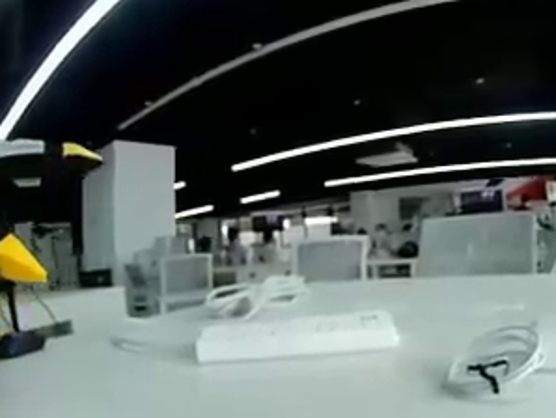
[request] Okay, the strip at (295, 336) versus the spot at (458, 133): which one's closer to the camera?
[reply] the strip at (295, 336)
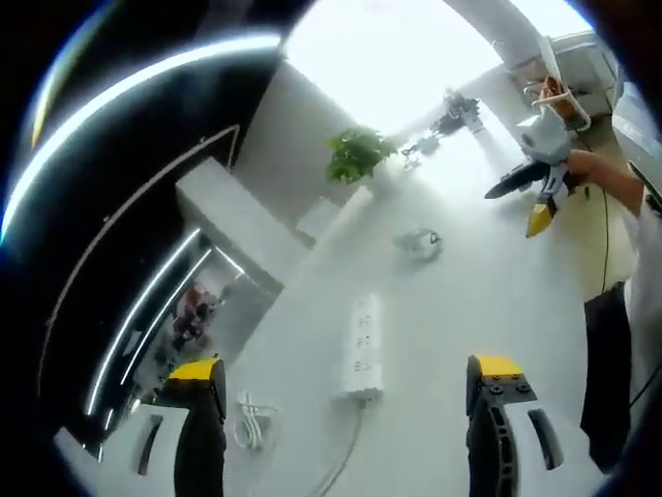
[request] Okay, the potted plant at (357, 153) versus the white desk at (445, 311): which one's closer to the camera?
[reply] the white desk
